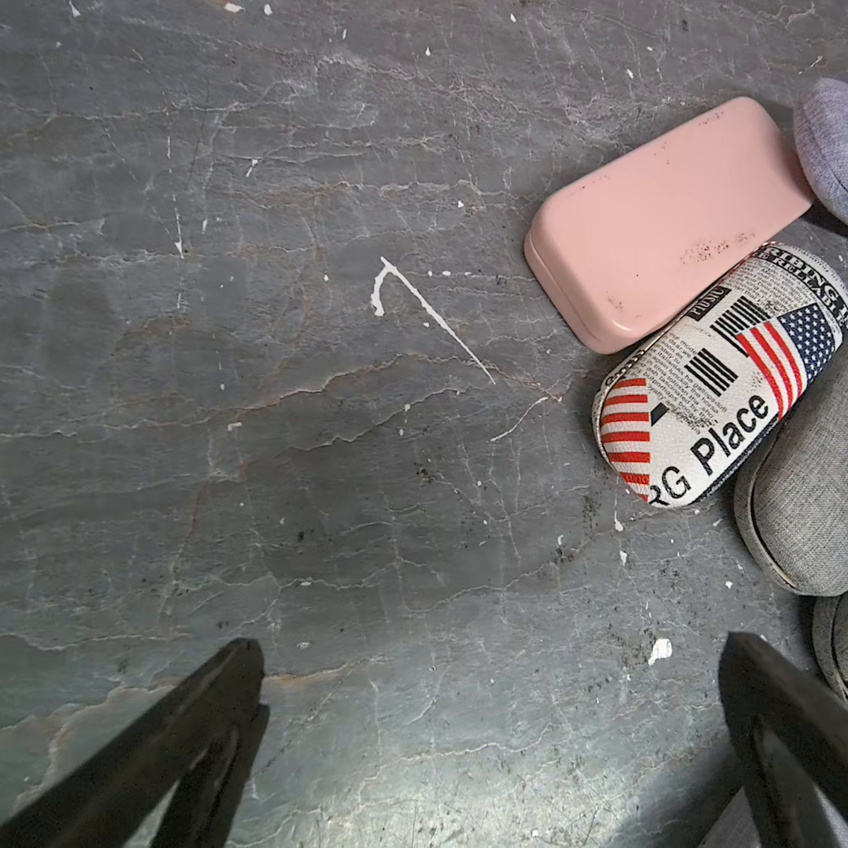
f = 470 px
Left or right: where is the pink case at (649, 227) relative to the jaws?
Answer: right
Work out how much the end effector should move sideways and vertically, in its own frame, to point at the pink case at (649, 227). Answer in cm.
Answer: right: 6.9 centimeters; up: 5.9 centimeters
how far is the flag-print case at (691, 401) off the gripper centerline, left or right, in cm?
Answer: right: 8.1 centimeters
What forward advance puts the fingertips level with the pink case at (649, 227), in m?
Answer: 0.161 meters
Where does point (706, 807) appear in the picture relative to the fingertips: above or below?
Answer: below
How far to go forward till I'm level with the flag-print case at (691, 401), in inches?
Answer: 4.4 inches
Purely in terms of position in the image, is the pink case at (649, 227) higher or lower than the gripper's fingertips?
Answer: higher
